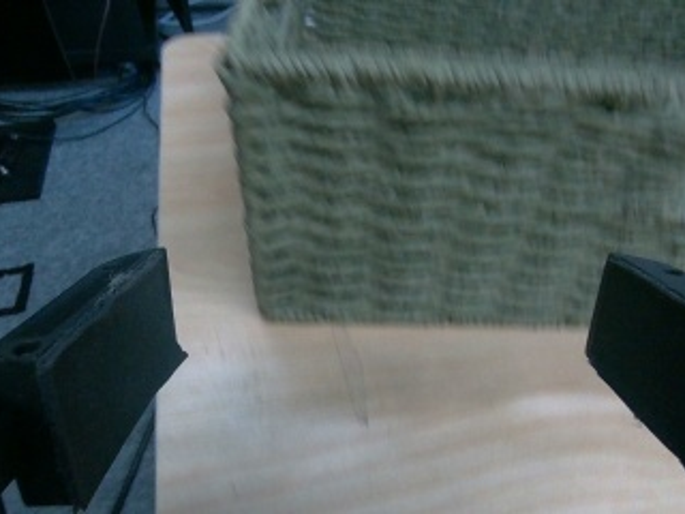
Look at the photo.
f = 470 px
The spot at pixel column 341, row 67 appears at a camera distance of 129 millimetres.
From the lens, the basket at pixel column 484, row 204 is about 164 millimetres away.
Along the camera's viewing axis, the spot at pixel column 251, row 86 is 131 millimetres out.
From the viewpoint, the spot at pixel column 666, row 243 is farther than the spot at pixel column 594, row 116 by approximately 37 millimetres.
